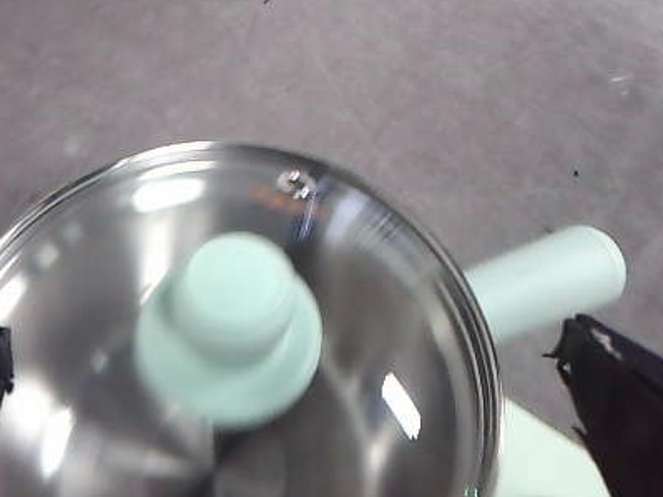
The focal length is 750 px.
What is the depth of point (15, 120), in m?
0.453
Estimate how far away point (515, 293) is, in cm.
27.8
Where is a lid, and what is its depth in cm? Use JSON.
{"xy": [255, 364], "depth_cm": 18.9}
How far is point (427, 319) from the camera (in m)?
0.230
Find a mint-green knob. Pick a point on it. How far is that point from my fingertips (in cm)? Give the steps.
Where the fingertips would meet: at (294, 343), depth ~ 12.3 cm
Mint-green knob: at (230, 326), depth ~ 18.0 cm
Ahead = object depth - fingertip depth = 18.0 - 12.3 = 5.7 cm
Right of the fingertips ~ -1.5 cm
Down from the fingertips ~ 1.0 cm
Total distance = sqrt(ahead**2 + right**2 + down**2) = sqrt(5.7**2 + (-1.5)**2 + 1.0**2) = 6.0 cm
